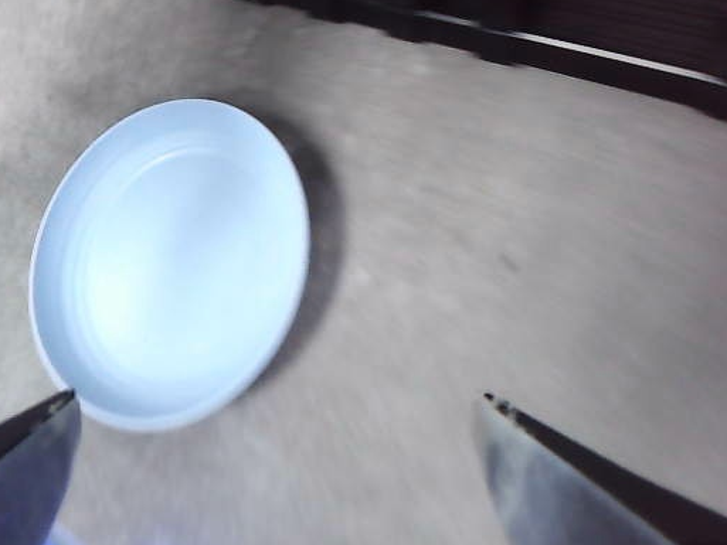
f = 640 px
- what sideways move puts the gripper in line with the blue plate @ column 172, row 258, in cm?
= left 7.3
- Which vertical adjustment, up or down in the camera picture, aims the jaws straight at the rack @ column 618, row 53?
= up
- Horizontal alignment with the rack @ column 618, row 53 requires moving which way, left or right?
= right
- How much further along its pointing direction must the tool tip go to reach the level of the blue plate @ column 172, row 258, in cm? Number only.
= 26.3
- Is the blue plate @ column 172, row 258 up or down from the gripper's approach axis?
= down
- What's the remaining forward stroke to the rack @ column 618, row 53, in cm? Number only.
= 19.8
